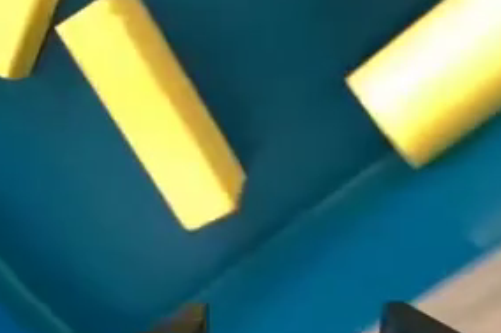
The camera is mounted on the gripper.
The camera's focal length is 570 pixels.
Q: Find the depth of the yellow block at <154, 108>.
A: approximately 139 mm
Q: Width of the yellow block at <154, 108> please.
A: approximately 23 mm
Q: How long does the yellow block at <154, 108> measure from end to end?
A: approximately 59 mm
